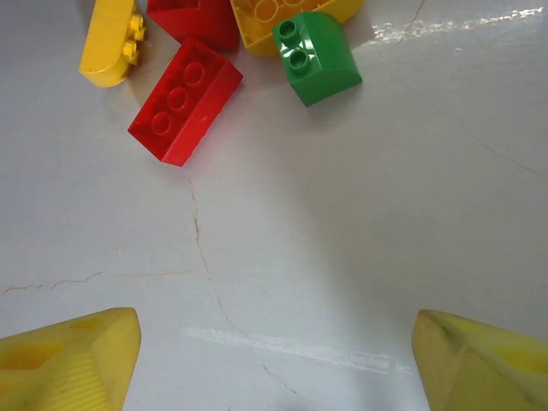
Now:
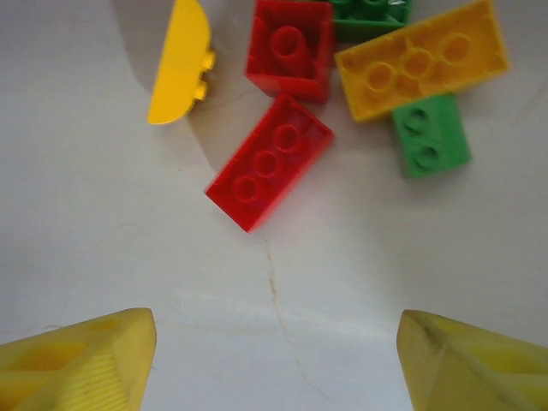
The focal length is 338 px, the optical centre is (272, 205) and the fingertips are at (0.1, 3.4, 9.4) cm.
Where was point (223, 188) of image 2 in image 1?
[144, 126]
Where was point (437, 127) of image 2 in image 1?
[309, 36]
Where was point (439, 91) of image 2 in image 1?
[312, 9]
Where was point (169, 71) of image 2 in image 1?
[99, 27]
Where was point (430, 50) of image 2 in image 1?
out of view
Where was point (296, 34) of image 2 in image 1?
out of view
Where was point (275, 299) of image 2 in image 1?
[198, 237]
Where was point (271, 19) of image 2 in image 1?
out of view
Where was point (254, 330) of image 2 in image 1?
[181, 271]
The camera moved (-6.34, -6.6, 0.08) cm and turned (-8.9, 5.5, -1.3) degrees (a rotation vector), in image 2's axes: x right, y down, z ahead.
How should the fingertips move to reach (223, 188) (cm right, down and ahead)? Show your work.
Same point in image 1: (144, 126)
Lens distortion: small
With the camera's turn undone = (144, 126) rotated by (8.9, -5.5, 1.3) degrees = (100, 59)
Shift in y = 59 - 188 = -129 px
Pixels from centre = 59 - 205 = -146 px
Depth = (focal length * move down - pixels from centre * move ahead) / shift = (338 * (-6.6) - (-146) * 0.08) / (-129) = (-2230.8 - (-11.68)) / (-129) = -2219.12 / (-129) = 17.2 cm
Right of the camera = (x - centre x) * depth / focal length = (223 - 272) * 17.2 / 338 = -2.5 cm
Down from the camera = (y - centre y) * depth / focal length = (188 - 205) * 17.2 / 338 = -0.9 cm
From the fingertips = (right, down, depth) - fingertips = (-2.5, -0.9, 17.2) - (0.1, 3.4, 9.4) = (-2.6, -4.3, 7.8) cm
Between the fingers? no
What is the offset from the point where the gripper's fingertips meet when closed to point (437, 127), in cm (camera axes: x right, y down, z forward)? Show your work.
Same point in image 1: (309, 36)
Lens distortion: small
With the camera's turn undone = (309, 36) rotated by (8.9, -5.5, 1.3) degrees = (283, -34)
Shift in y = -34 - 127 = -161 px
Pixels from centre = -34 - 205 = -239 px
Depth = (focal length * move down - pixels from centre * move ahead) / shift = (338 * (-6.6) - (-239) * 0.08) / (-161) = (-2230.8 - (-19.12)) / (-161) = -2211.68 / (-161) = 13.7 cm
Right of the camera = (x - centre x) * depth / focal length = (437 - 272) * 13.7 / 338 = 6.7 cm
Down from the camera = (y - centre y) * depth / focal length = (127 - 205) * 13.7 / 338 = -3.2 cm
From the fingertips = (right, down, depth) - fingertips = (6.7, -3.2, 13.7) - (0.1, 3.4, 9.4) = (6.6, -6.6, 4.3) cm
Between the fingers? no
